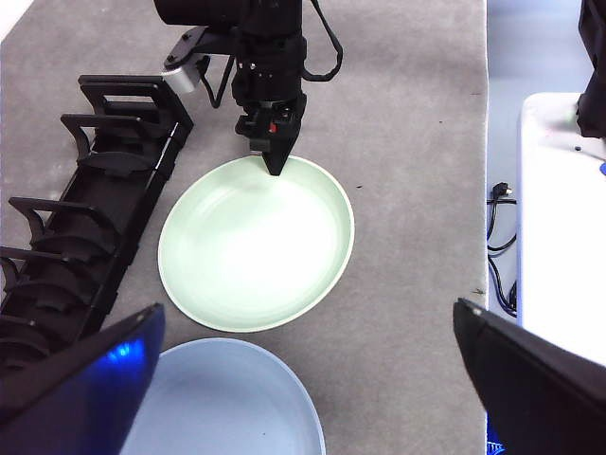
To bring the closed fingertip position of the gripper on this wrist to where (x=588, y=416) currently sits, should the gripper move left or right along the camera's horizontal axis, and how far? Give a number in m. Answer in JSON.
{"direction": "right", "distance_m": 0.042}

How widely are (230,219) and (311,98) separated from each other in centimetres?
19.5

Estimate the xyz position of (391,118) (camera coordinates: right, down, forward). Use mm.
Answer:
(96, -128, 506)

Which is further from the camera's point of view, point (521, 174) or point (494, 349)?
point (521, 174)

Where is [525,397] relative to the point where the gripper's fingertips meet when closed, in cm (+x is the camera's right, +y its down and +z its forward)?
(4.0, 0.3, -4.1)

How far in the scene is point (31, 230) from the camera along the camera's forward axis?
1.531 feet

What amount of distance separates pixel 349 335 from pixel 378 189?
161mm

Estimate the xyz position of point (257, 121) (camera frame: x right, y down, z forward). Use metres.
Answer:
(-0.051, -0.102, 0.412)

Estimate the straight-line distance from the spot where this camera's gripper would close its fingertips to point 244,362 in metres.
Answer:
0.271

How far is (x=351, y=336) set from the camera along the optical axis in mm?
386

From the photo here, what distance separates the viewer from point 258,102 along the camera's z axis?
402mm

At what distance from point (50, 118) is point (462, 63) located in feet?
1.864

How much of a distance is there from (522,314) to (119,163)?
1.523 feet

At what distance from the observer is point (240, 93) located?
0.400 m

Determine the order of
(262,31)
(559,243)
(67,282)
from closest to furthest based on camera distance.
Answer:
1. (262,31)
2. (559,243)
3. (67,282)

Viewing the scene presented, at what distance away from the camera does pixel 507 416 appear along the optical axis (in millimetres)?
54

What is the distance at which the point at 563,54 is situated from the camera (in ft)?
4.731

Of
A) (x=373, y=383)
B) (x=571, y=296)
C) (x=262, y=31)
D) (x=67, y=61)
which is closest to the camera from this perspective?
(x=373, y=383)

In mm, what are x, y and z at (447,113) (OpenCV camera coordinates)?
(157, -132, 494)

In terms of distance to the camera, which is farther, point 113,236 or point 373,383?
point 113,236

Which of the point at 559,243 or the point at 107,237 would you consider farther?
the point at 107,237

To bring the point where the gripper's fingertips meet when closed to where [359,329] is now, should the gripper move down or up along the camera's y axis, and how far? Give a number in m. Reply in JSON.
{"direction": "down", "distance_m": 0.062}

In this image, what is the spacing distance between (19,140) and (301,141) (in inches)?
16.14

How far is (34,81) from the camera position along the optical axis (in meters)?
0.674

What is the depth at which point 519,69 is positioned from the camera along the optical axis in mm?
1441

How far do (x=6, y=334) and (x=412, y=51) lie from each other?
1.833ft

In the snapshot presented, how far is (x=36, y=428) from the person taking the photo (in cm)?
6.5
